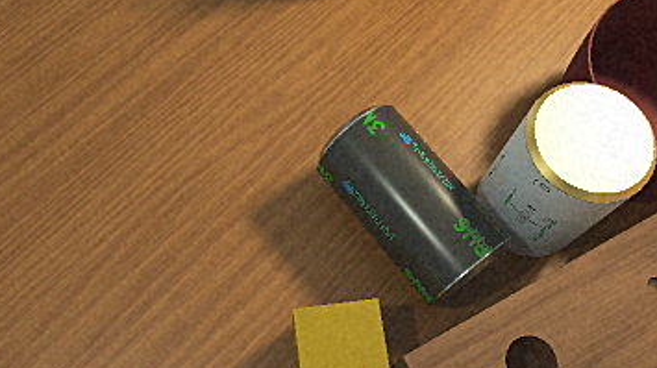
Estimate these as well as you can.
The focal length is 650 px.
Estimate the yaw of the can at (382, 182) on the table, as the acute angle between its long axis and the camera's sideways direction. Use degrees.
52 degrees
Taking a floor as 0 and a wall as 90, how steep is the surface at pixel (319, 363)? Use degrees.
0 degrees
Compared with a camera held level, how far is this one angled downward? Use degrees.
67 degrees
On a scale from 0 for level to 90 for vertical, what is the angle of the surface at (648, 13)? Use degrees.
88 degrees
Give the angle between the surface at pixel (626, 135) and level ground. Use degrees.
0 degrees
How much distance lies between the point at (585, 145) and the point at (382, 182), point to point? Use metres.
0.116 m
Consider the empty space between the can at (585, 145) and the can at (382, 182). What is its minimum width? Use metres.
0.006 m
